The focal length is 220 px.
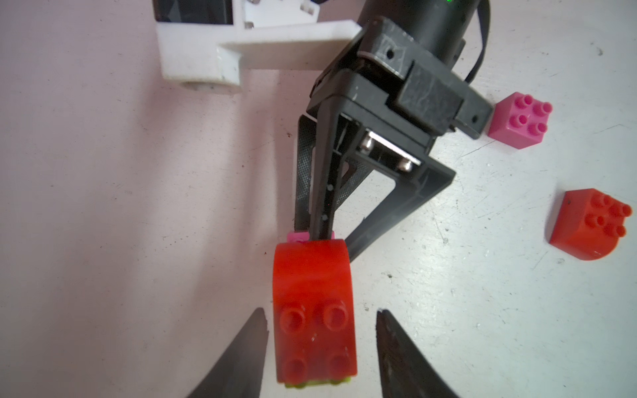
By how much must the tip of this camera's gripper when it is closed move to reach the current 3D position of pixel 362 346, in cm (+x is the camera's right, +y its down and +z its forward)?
(3.4, 6.2, 8.2)

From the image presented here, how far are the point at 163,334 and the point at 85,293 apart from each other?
69mm

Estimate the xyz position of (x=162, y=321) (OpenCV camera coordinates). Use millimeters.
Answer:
(-123, 92, 175)

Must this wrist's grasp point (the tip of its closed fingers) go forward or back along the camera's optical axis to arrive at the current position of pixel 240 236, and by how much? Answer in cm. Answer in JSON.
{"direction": "forward", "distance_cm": 8.7}

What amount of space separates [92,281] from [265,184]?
0.154 m

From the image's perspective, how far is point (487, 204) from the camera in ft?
0.626

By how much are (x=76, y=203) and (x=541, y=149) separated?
1.305 ft

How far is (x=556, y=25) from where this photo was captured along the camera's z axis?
0.681ft

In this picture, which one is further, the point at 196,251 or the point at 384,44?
the point at 196,251

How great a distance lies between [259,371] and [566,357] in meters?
0.252

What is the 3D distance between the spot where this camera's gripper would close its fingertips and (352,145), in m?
0.072

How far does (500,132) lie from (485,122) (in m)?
0.119

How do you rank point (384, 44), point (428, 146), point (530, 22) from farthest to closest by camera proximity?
point (530, 22) → point (428, 146) → point (384, 44)

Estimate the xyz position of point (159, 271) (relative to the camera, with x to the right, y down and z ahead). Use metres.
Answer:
(-0.128, 0.057, 0.178)

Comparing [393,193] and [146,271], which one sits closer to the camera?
[393,193]

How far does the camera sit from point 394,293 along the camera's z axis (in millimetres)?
182

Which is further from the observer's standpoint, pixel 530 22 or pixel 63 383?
pixel 530 22

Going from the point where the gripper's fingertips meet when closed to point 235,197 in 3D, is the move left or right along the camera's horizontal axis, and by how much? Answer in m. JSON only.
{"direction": "left", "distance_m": 0.070}

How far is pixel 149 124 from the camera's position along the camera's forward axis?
188 mm

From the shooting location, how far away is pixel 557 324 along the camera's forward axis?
183 millimetres

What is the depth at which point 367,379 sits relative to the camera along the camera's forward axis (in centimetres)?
17.5

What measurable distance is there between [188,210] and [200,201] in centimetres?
1.2

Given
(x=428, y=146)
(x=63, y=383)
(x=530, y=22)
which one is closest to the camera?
(x=428, y=146)

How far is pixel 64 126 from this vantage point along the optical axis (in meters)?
0.186

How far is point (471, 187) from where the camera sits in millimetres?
192

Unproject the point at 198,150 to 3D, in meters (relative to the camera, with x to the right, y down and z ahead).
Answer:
(-0.101, -0.036, 0.187)

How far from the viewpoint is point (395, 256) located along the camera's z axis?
0.605ft
